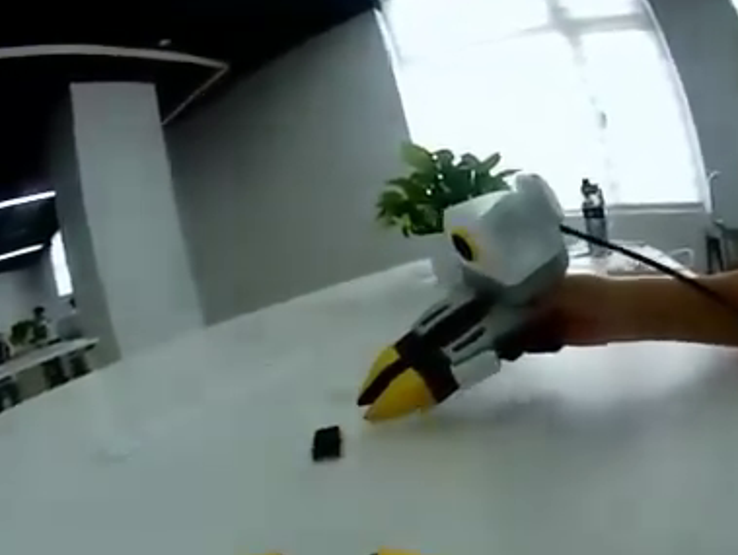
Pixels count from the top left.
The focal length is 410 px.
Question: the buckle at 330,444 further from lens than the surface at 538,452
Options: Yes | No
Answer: Yes

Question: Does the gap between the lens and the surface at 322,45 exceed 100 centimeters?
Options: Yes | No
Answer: Yes

